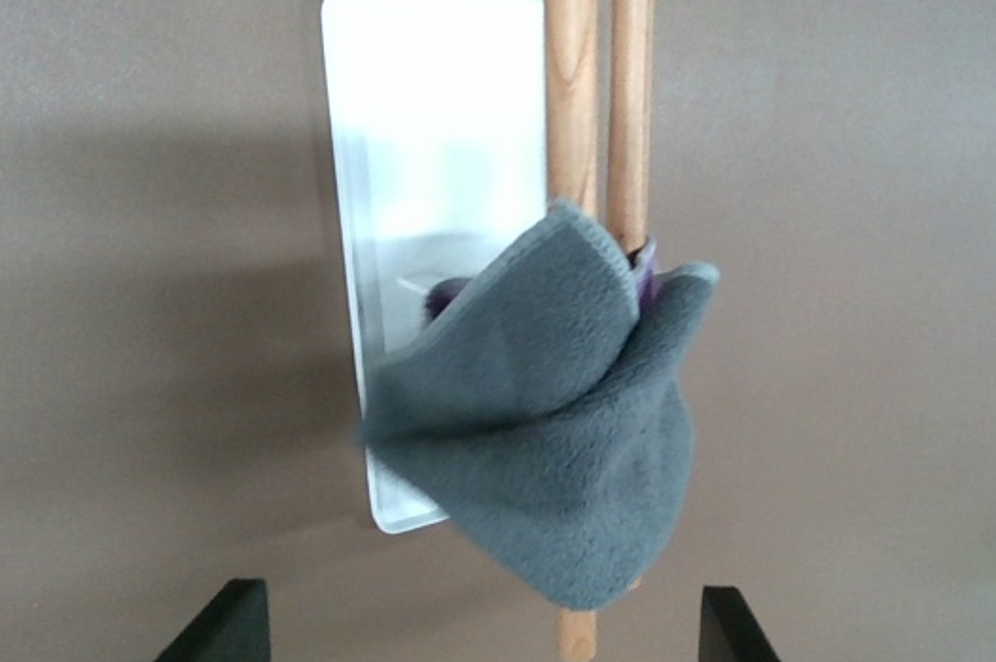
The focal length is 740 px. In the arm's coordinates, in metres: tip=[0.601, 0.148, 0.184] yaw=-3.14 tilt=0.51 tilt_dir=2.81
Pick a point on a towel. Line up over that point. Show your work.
Towel: pixel (534, 413)
Where the gripper would land: (313, 401)
Offset right in the picture ≈ 0.043 m
Offset up in the picture ≈ 0.025 m
Picture right, in the arm's axes = (cos(yaw), sin(yaw)) = (cos(-3.14), sin(-3.14)) = (-1.000, -0.002)
Picture up, in the arm's axes = (-sin(yaw), cos(yaw)) = (0.002, -1.000)
Move = offset right · picture right + offset up · picture up = 0.043 · (-1.000, -0.002) + 0.025 · (0.002, -1.000) = (-0.043, -0.025) m
Goal = tip + move = (0.601, 0.148) + (-0.043, -0.025) = (0.558, 0.123) m
Length of the move = √((-0.043)² + (-0.025)²) = 0.050 m
Lined up before the move (within 0.02 m)? 0.050 ≥ 0.02, so no
